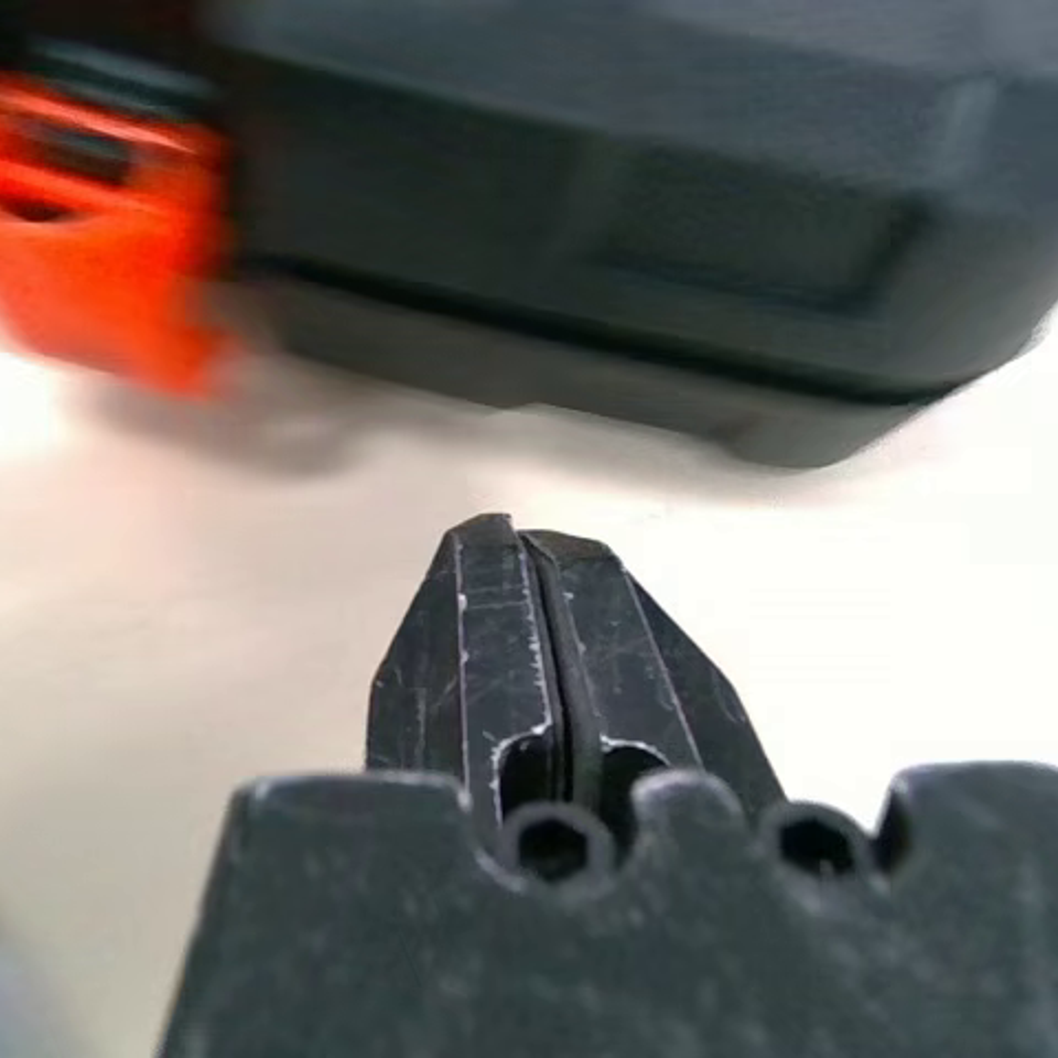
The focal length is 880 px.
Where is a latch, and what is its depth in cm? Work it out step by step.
Position in the image: (62, 219)
Edges: (18, 344), (86, 103)
Span in the image = sqrt((86 - 18)^2 + (344 - 103)^2) = 250 px
Real span ≈ 3.2 cm
Distance = focal length * real span / span in the image = 880 * 3.2 / 250 = 11.3 cm
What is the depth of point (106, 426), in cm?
13.1
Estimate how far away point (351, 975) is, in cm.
4.4
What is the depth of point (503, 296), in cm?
12.2
